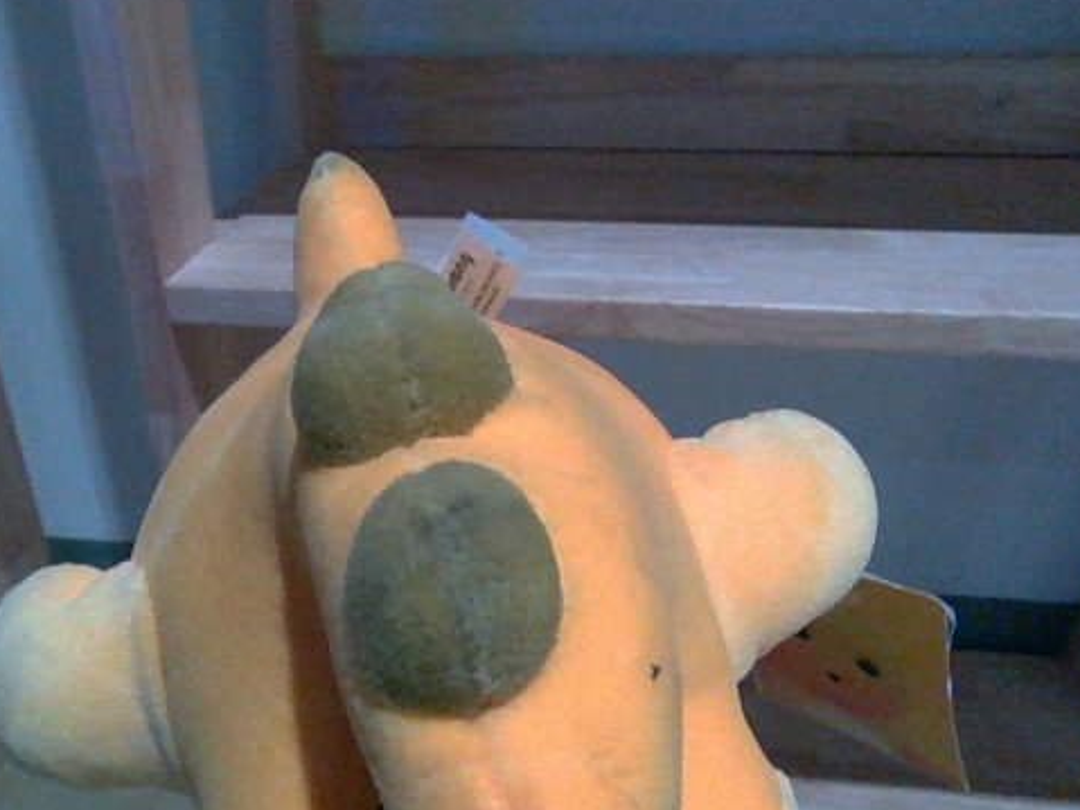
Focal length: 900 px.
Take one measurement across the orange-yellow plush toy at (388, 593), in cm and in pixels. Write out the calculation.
Physical size ≈ 15.4 cm
Edge pixels: (15, 592), (838, 596)
Size in the image = √((838 - 15)² + (596 - 592)²) = 823 px
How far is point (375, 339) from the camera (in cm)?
7.3
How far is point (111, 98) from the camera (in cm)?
33.2
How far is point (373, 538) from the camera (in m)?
0.069
